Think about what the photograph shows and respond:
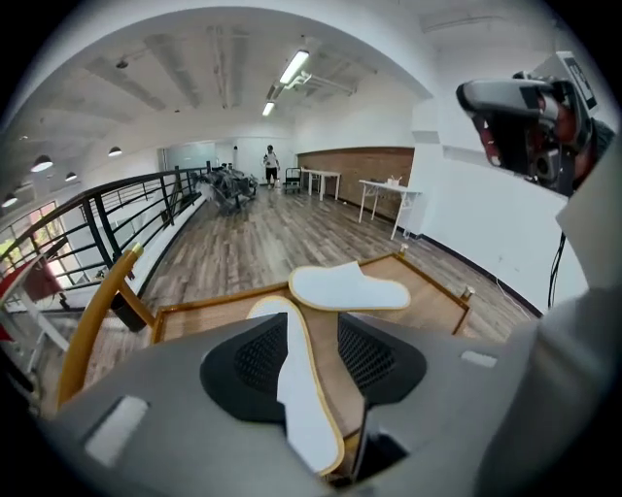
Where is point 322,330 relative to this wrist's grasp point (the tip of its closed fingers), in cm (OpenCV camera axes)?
(0.8, 9.7, 12.0)

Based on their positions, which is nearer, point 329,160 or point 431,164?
point 431,164

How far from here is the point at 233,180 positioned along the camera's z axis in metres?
3.08

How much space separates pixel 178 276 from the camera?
44.64 inches

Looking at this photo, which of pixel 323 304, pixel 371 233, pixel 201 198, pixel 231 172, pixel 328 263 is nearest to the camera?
pixel 323 304

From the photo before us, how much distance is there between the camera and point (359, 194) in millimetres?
3294

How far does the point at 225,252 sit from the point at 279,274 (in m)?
0.75

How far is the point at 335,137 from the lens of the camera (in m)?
3.33

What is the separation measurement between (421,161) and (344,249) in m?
1.78

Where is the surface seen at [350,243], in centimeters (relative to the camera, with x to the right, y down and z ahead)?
(49.4, -0.6, 189.3)

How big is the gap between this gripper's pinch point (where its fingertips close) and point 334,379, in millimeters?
148

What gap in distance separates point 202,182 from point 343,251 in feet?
8.48

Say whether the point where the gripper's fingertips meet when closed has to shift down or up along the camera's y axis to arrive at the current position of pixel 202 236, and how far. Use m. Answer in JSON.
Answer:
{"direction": "up", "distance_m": 0.160}

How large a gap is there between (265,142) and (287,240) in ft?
16.52

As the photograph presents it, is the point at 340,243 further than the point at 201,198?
No

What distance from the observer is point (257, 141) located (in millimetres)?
4650

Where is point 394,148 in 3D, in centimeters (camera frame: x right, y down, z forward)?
(147.9, -174.7, 218.9)

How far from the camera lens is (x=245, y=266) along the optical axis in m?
1.37

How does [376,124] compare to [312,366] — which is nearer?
[312,366]

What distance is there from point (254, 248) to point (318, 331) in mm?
1605

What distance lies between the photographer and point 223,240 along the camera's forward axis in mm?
1790

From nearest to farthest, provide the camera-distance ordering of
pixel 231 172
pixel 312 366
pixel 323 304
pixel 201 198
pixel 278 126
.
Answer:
pixel 312 366
pixel 323 304
pixel 231 172
pixel 201 198
pixel 278 126

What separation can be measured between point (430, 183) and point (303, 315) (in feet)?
8.02

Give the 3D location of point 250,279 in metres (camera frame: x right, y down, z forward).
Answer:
(-0.560, 0.319, 1.234)

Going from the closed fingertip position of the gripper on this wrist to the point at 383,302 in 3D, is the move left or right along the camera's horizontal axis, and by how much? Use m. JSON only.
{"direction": "right", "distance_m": 0.139}

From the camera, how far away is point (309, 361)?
0.18 meters

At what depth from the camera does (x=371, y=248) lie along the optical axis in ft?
5.94
